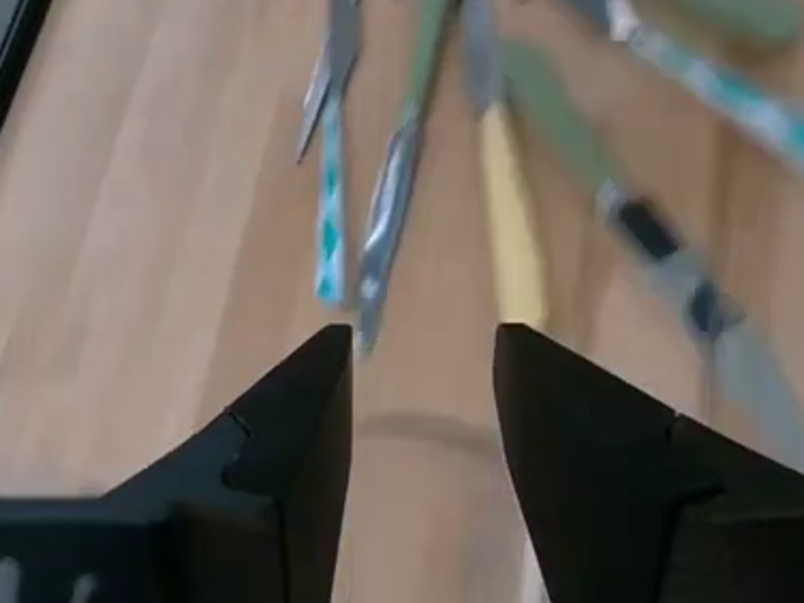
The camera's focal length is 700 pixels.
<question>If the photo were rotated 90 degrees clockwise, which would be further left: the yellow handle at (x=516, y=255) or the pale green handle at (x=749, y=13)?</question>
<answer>the yellow handle</answer>
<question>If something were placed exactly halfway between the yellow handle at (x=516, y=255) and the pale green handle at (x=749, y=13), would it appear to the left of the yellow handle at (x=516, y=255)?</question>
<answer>no</answer>
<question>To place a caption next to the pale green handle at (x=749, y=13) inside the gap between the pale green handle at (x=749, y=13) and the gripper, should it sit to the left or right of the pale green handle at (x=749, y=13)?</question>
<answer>left</answer>
